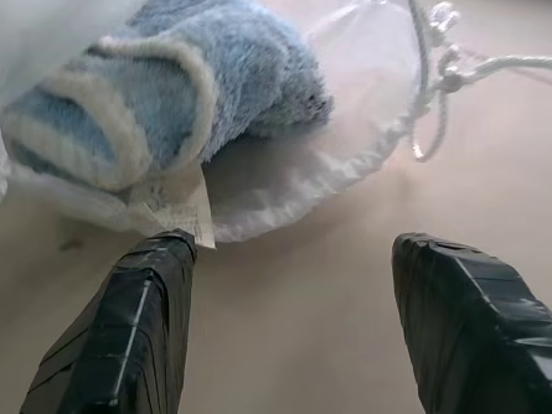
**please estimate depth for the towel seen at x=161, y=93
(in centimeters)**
The towel seen at x=161, y=93 is at a depth of 13.2 centimeters.

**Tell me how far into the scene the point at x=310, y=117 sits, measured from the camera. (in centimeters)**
Seen from the camera, the point at x=310, y=117 lies at a depth of 17.1 centimeters.

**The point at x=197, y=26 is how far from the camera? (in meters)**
The estimated depth of the point at x=197, y=26 from the camera is 0.139 meters.

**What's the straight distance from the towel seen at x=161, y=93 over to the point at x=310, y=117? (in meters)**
Between the towel seen at x=161, y=93 and the point at x=310, y=117, the distance is 0.058 meters.

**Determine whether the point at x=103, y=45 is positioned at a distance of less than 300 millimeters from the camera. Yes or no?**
yes

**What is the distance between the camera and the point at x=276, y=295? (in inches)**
Measured from the camera, the point at x=276, y=295 is 5.1 inches away.

